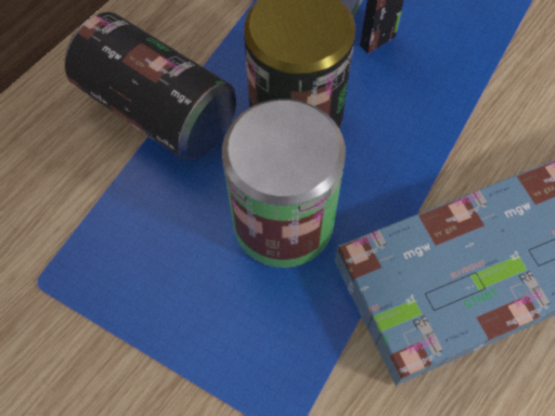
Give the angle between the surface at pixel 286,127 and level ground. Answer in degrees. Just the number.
0
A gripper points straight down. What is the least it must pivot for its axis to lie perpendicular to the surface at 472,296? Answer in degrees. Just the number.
0
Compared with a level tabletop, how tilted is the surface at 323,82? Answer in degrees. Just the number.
90
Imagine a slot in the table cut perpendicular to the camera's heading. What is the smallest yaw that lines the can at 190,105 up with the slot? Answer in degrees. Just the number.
37
